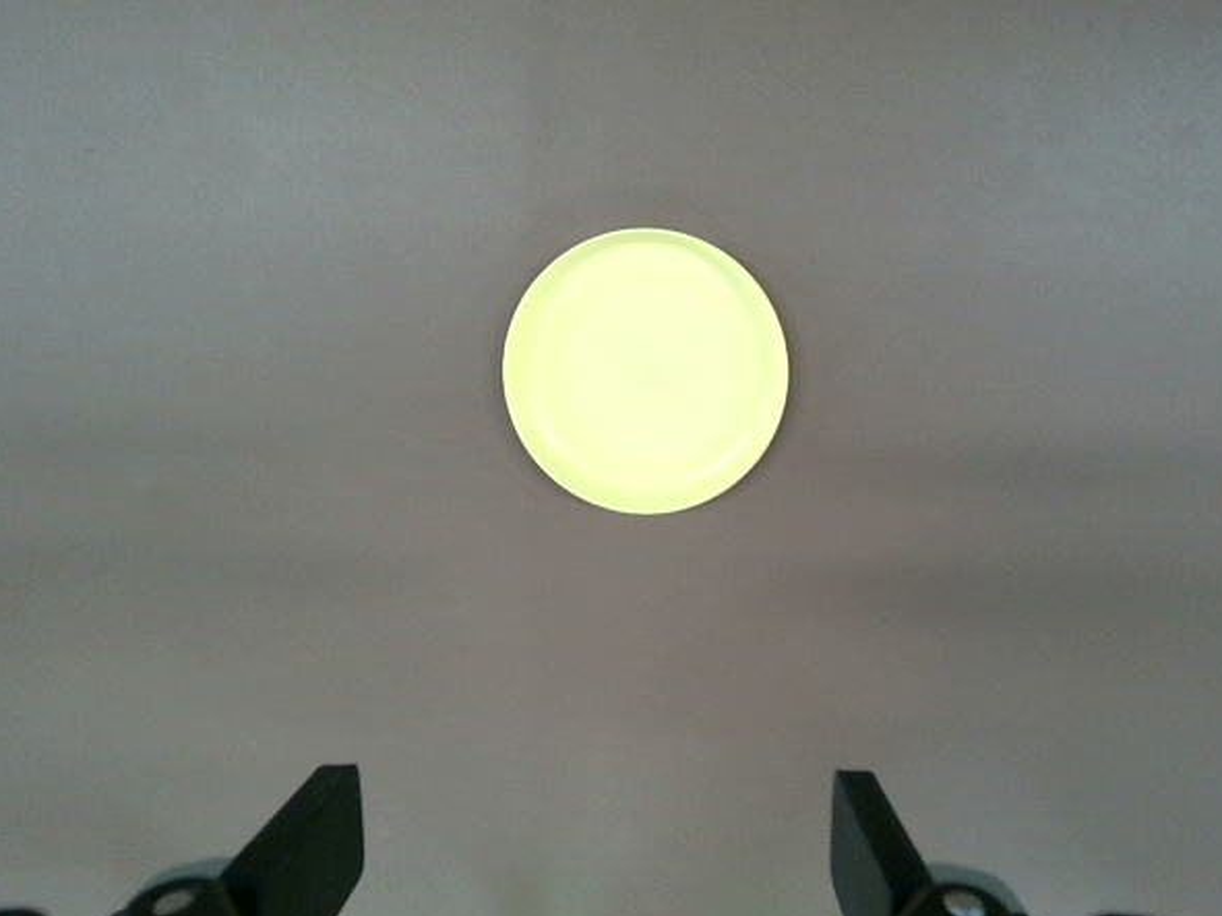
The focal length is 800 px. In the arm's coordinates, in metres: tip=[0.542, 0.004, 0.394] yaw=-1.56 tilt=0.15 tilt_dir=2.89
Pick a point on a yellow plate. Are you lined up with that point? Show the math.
Yellow plate: pixel (646, 350)
Going straight down, the gripper lands at: (658, 439)
Gap right in the picture: about -0.007 m
Gap up in the picture: about 0.060 m
Picture right, in the arm's axes = (cos(yaw), sin(yaw)) = (cos(-1.56), sin(-1.56)) = (0.011, -1.000)
Picture up, in the arm's axes = (-sin(yaw), cos(yaw)) = (1.000, 0.011)
Move = gap right * picture right + gap up * picture up = -0.007 * (0.011, -1.000) + 0.060 * (1.000, 0.011) = (0.060, 0.008) m
Goal = tip + move = (0.542, 0.004) + (0.060, 0.008) = (0.602, 0.012) m
Length of the move = sqrt(0.060^2 + 0.008^2) = 0.061 m
Lined up (within 0.02 m)? 0.061 >= 0.02, so no
